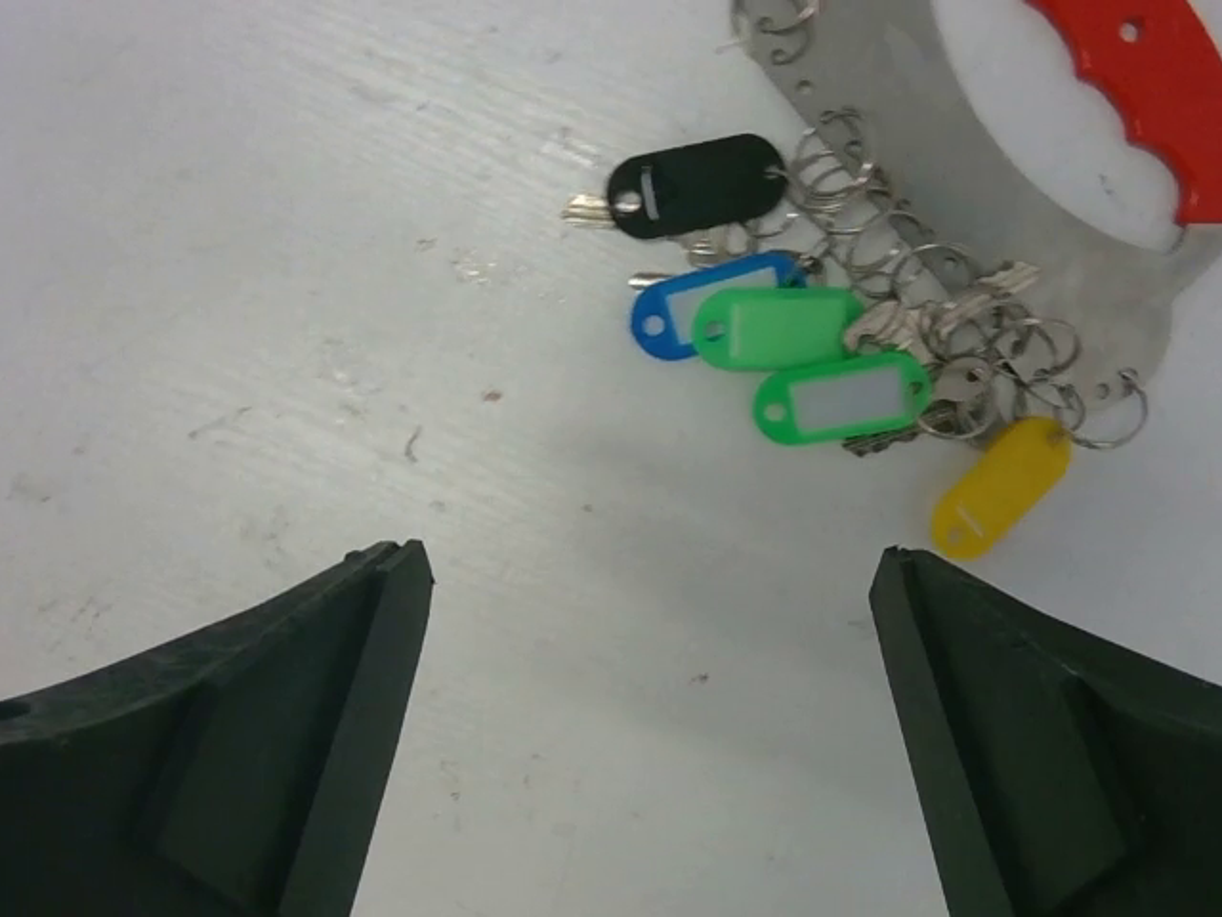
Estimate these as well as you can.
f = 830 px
Prompt: Looking at this image, is the green tag at (x=764, y=329) too wide for a gripper whose fingers open to 0.4 inches?
Response: Yes.

Prompt: To place the green tag at (x=764, y=329) at the yellow tag at (x=1018, y=472), would a person move it down or up in the picture?
Response: down

Prompt: Quick one: in the image, is the yellow tag at (x=1018, y=472) right of the green tag at (x=764, y=329) or left of it?
Response: right

